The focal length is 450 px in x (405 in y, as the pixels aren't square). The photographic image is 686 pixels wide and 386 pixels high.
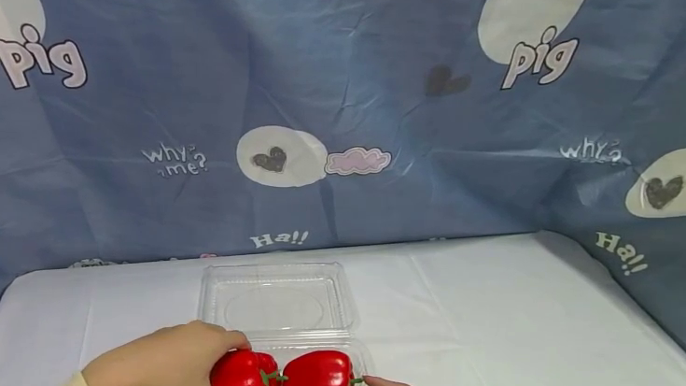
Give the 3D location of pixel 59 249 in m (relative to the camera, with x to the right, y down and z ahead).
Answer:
(-0.449, 0.098, 0.636)

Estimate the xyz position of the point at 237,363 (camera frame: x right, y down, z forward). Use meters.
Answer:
(-0.105, 0.190, 0.428)

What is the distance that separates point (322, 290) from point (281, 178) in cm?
22.1

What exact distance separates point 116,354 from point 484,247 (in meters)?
0.682

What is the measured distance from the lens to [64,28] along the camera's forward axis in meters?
0.434

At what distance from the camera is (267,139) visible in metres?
0.576

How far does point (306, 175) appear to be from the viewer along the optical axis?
62.9cm

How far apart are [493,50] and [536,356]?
456mm

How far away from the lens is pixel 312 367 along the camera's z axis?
1.776 feet

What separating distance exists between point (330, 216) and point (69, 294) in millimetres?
441

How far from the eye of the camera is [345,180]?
2.127 feet

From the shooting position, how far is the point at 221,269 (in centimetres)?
70.6

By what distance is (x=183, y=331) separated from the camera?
1.294 ft

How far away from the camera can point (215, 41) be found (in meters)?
0.457

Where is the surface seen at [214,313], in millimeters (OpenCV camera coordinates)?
(-194, 202, 642)

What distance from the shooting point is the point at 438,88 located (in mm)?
605

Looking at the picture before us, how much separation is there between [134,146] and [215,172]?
0.116m

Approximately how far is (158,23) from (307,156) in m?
0.251
